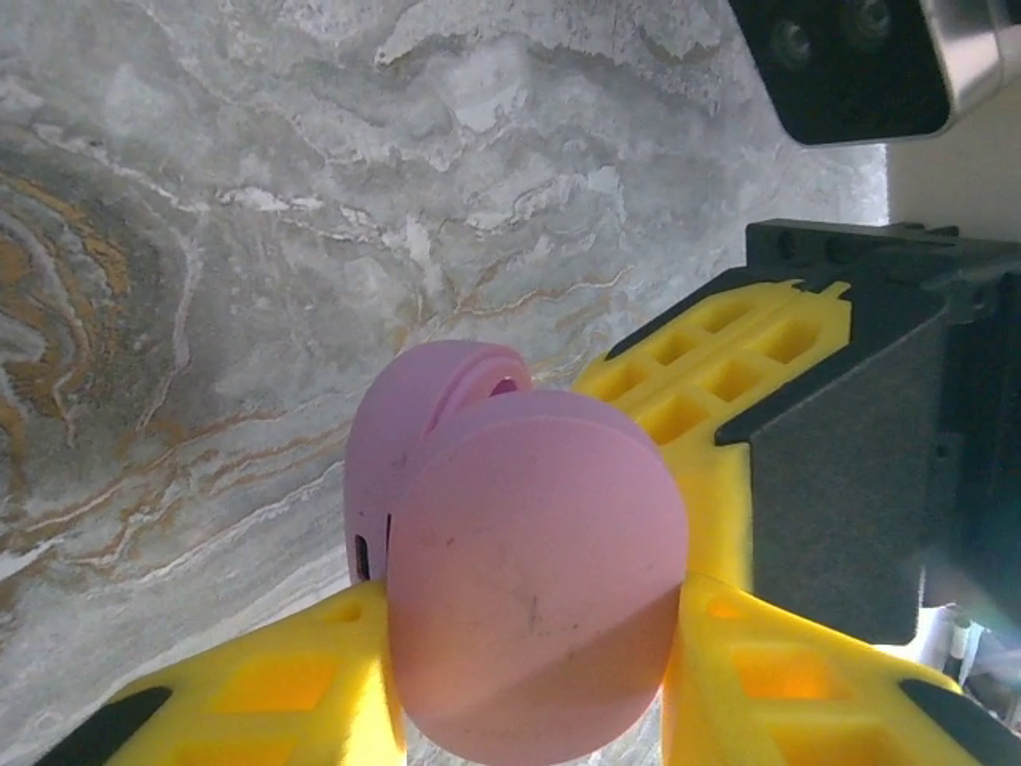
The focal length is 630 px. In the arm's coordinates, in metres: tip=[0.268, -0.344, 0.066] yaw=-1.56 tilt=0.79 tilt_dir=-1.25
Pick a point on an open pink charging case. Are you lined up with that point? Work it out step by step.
Open pink charging case: pixel (527, 589)
Going straight down, the gripper lands at: (527, 619)
Gap right in the image ≈ -0.008 m
Gap up in the image ≈ 0.012 m
Image right, in the arm's axes = (cos(yaw), sin(yaw)) = (cos(-1.56), sin(-1.56)) = (0.011, -1.000)
Image up, in the arm's axes = (-sin(yaw), cos(yaw)) = (1.000, 0.011)
Move = gap right × image right + gap up × image up = -0.008 × (0.011, -1.000) + 0.012 × (1.000, 0.011) = (0.012, 0.008) m
Target = tip + move = (0.268, -0.344) + (0.012, 0.008) = (0.280, -0.336) m
Length of the move = √(0.012² + 0.008²) = 0.014 m
Lined up (within 0.02 m)? 0.014 < 0.02, so yes
